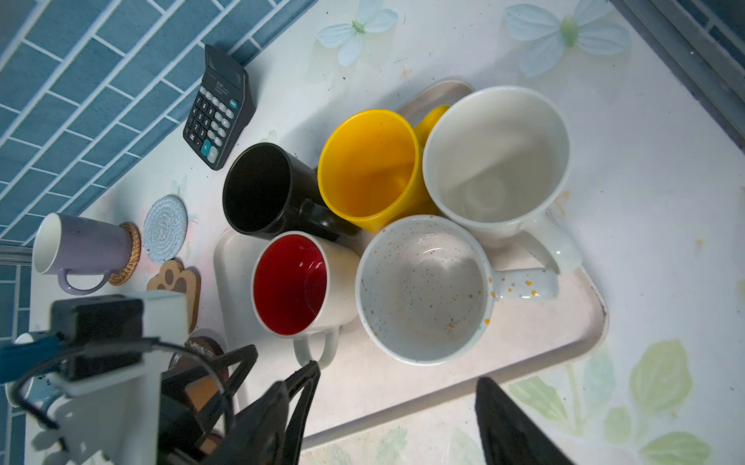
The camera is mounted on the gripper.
(1) how far away is the cream-white mug at (474, 142) from the camera in this shot
Give it in millimetres. A rough figure will do. Just the number.
Solution: 204
(2) How far in front of the end effector tip, along its axis, is the tray at (373, 390) in millimetres? A rough figure will do. Just the number.
Solution: 112
(3) How much do the fingers need to go left or right to get in line with the cream-white mug at (474, 142) in millimetres? A rough figure will do.
Solution: right: 78
